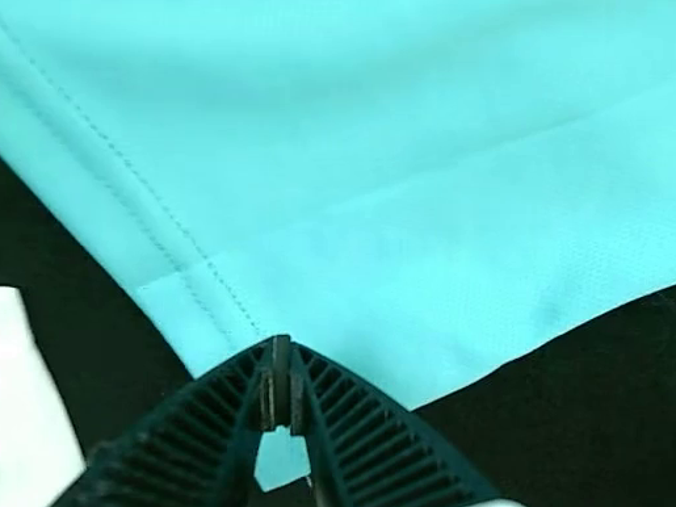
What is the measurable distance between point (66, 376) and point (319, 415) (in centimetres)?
10.6

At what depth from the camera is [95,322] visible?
170 mm

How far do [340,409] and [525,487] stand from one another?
0.358 feet

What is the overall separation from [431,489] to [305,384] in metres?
0.03

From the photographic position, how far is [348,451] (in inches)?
3.70

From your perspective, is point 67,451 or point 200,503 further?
point 67,451

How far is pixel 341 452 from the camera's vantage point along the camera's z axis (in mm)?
95

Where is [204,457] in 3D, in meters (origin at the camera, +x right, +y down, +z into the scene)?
(-0.021, 0.031, 0.092)

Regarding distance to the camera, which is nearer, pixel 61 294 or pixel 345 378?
pixel 345 378

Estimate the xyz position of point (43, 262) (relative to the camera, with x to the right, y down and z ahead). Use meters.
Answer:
(-0.080, 0.002, 0.163)

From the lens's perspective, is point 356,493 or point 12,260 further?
point 12,260

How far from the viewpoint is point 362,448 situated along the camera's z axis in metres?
0.10

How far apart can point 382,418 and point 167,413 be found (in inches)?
1.42

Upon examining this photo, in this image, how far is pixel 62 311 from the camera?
16.8cm

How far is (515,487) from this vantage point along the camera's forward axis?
18.6cm

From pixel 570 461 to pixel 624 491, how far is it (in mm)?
22

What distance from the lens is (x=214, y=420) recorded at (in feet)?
0.33

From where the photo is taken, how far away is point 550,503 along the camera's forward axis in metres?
0.19

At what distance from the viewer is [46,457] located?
181 millimetres

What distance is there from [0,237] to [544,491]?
6.91 inches

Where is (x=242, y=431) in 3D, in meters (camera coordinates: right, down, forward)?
(-0.016, 0.030, 0.100)
